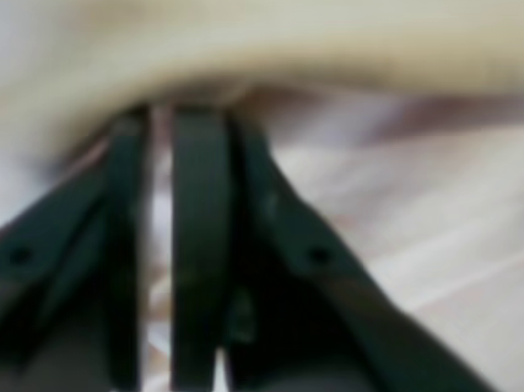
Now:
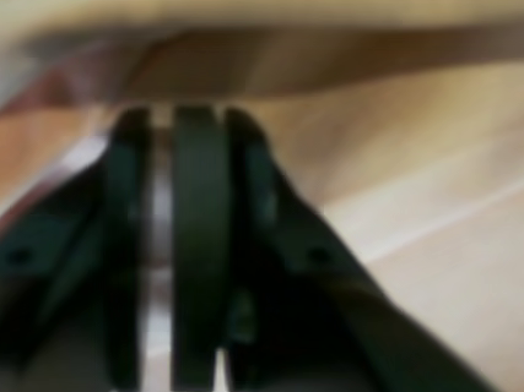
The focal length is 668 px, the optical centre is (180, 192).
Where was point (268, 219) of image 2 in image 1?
on the gripper
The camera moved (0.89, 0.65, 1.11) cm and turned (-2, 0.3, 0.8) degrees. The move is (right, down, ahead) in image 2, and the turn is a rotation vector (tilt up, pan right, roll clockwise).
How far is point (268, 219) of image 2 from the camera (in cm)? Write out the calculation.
Match in image 1: it moves with the camera, so can't triangulate
Estimated depth ≈ 9.0 cm
